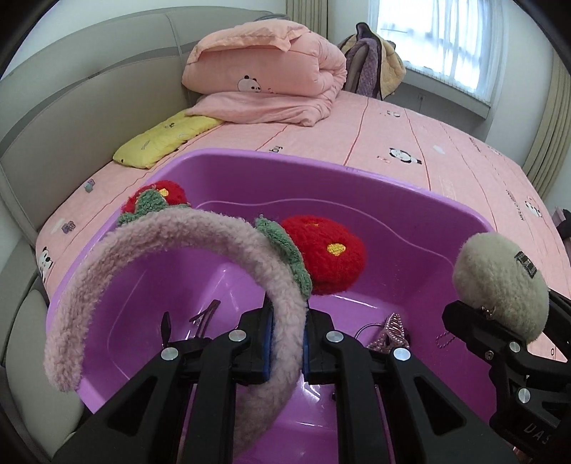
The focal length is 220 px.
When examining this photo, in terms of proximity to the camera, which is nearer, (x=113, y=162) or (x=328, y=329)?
(x=328, y=329)

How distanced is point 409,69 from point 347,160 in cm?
207.7

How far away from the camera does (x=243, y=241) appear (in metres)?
0.104

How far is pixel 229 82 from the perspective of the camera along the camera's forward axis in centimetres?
67.2

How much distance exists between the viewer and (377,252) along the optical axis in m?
0.242

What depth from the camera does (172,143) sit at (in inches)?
24.27

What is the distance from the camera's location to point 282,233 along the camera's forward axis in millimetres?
106

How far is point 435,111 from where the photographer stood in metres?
1.876

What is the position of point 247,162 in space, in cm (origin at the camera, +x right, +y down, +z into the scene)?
(-4.0, -8.0, 21.7)

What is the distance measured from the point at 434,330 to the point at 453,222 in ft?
0.428

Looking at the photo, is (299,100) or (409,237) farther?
(299,100)

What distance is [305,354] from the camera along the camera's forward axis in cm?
7.4

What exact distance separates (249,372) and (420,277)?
253 mm

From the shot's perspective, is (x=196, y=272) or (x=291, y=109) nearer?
(x=196, y=272)

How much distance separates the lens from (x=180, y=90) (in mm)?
732

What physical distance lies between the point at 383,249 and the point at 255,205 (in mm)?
156

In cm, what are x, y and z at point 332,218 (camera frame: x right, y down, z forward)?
(5.0, -2.2, 23.3)

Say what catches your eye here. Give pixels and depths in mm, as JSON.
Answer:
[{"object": "hair clip", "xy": [205, 316], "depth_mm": 280}, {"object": "purple basin", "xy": [356, 185], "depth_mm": 200}, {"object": "fuzzy pink headband", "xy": [172, 229], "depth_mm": 118}]
